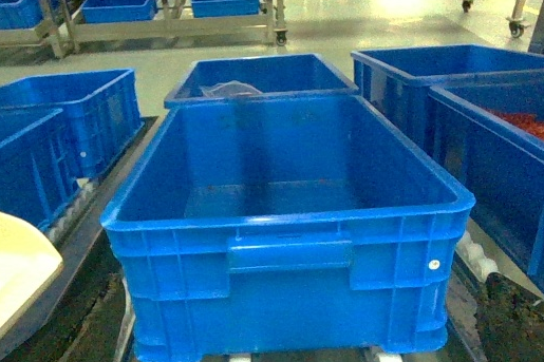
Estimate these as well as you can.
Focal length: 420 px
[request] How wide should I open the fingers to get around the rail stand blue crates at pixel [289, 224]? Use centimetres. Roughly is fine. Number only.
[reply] 30
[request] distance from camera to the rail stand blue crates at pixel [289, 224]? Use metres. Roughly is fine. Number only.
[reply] 0.34
